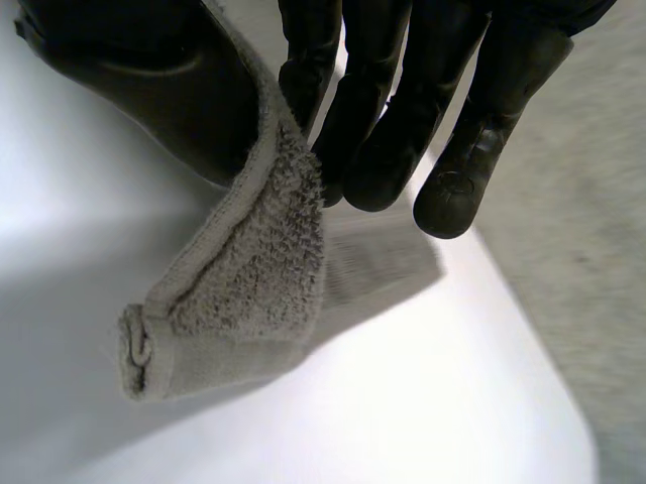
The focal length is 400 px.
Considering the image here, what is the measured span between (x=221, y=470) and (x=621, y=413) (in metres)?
0.618

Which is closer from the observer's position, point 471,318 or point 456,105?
point 471,318

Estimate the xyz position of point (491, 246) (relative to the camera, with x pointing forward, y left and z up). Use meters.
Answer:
(0.611, -0.264, -0.012)

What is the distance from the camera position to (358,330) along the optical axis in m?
0.276

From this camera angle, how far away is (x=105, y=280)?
0.573 feet

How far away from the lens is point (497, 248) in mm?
607

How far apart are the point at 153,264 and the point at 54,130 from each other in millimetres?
80

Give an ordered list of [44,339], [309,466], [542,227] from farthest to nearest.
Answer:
[542,227]
[309,466]
[44,339]

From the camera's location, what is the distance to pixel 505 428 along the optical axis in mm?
375

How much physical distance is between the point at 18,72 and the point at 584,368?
2.300 feet

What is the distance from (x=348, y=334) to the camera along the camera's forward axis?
10.46 inches

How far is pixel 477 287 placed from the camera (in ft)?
1.650

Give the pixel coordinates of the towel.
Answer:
(253,273)

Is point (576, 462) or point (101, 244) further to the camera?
point (576, 462)

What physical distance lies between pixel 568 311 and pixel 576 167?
0.203 metres

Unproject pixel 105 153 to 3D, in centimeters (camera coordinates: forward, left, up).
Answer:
(20.3, 11.0, 4.4)

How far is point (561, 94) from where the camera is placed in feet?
1.731

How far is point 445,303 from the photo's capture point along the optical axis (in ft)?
1.328
